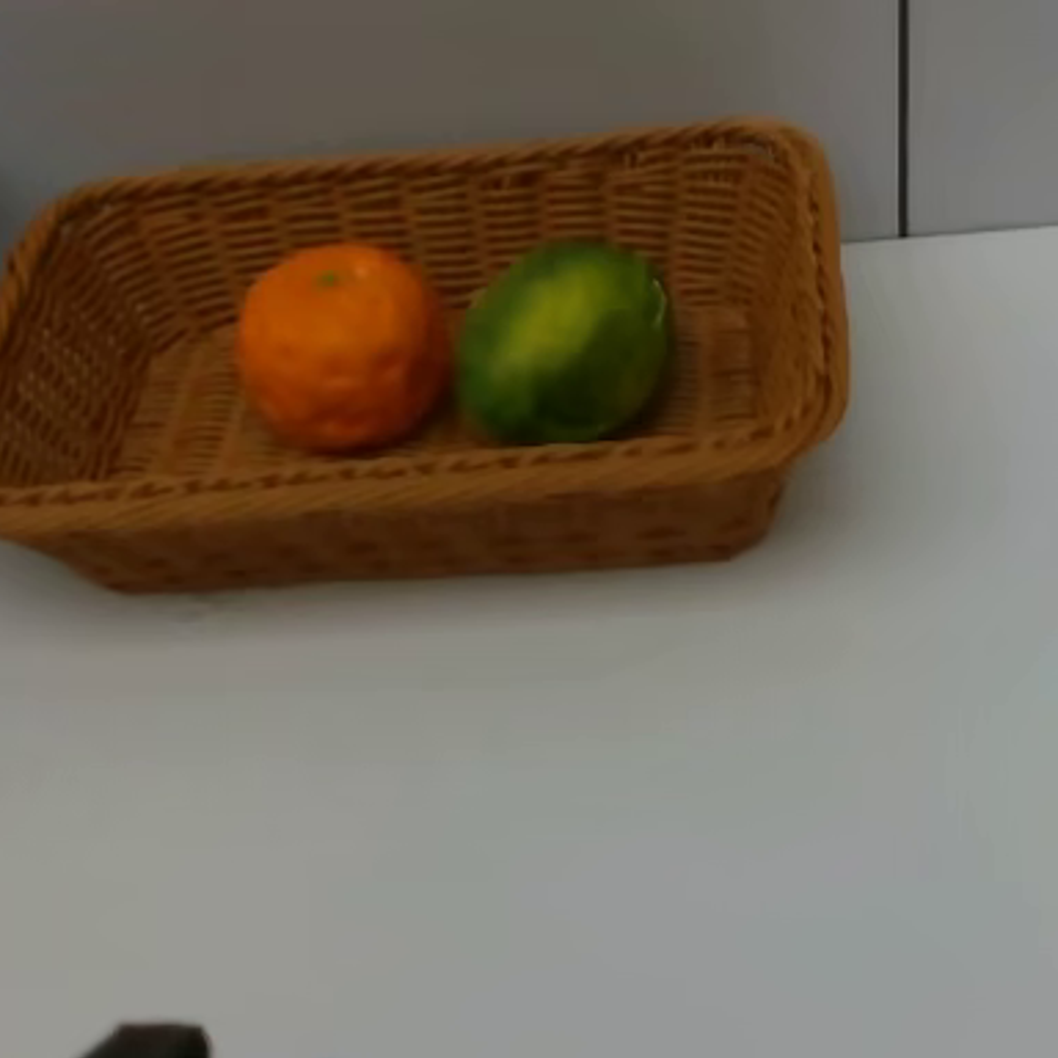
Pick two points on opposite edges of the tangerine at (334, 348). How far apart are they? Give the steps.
Actual size ≈ 6.9 cm
Endpoints: (235, 348), (447, 348)
Size in the image = 447 − 235 = 212 px
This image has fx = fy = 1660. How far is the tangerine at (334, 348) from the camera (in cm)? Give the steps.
Depth = focal length × actual size ÷ size in the image = 1660 × 6.9 ÷ 212 = 54.0 cm
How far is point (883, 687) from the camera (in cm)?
50.1
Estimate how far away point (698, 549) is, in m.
0.54
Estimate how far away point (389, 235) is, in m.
0.62
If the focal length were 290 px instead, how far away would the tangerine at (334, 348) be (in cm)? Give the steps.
Depth = focal length × actual size ÷ size in the image = 290 × 6.9 ÷ 212 = 9.4 cm
